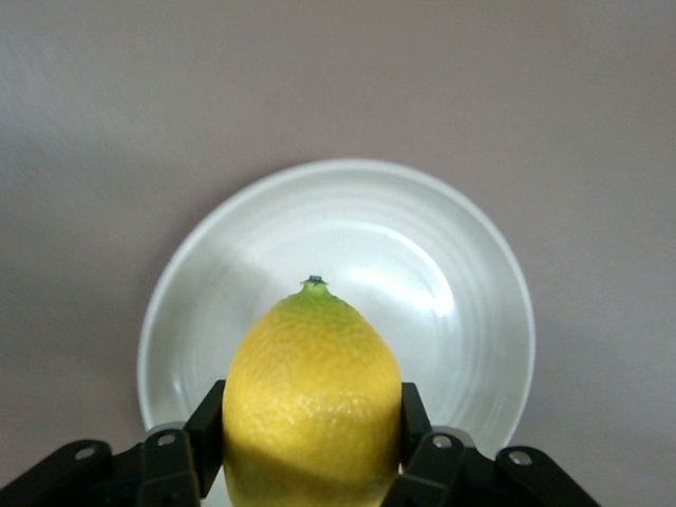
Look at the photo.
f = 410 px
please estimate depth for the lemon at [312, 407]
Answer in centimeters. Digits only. 11.2
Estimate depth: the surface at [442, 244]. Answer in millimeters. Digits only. 217
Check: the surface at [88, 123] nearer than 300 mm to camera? yes
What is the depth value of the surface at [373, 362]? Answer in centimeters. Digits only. 12.7
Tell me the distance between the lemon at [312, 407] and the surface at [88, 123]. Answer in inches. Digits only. 6.6
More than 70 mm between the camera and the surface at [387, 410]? yes
